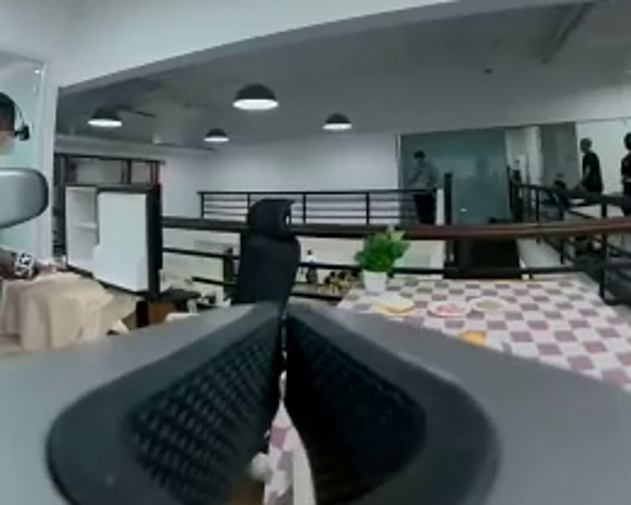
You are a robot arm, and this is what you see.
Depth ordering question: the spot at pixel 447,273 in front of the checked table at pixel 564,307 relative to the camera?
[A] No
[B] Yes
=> [A] No
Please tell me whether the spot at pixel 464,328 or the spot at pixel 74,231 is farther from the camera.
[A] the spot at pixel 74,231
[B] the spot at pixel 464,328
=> [A] the spot at pixel 74,231
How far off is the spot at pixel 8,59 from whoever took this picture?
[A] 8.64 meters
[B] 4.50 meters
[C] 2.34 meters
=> [C] 2.34 meters
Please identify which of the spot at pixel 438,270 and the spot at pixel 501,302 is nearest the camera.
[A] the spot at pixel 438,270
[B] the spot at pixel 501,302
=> [B] the spot at pixel 501,302
